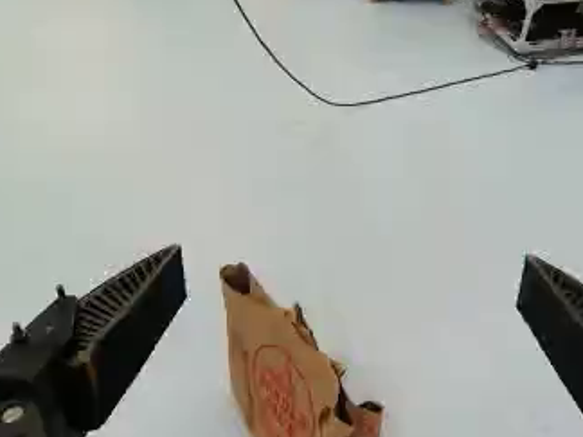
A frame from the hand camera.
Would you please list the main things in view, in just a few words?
Gripper fingers, paper bag, dark cable, white-framed equipment.
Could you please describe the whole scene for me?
Two black, ribbed gripper fingers reach in from the left and right over a plain white surface. A crumpled brown paper bag with a red printed design sits between them near the bottom of the view. Farther back, a thin dark cable curves across the surface, and part of a white-framed object shows in the top right corner.
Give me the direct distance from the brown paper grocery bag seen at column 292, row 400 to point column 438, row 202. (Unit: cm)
84
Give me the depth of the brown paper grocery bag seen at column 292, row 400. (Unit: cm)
82
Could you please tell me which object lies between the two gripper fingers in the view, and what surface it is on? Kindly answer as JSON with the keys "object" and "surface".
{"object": "brown paper bag", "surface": "white surface"}
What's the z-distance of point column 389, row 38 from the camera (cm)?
226
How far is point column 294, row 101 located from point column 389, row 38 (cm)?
83
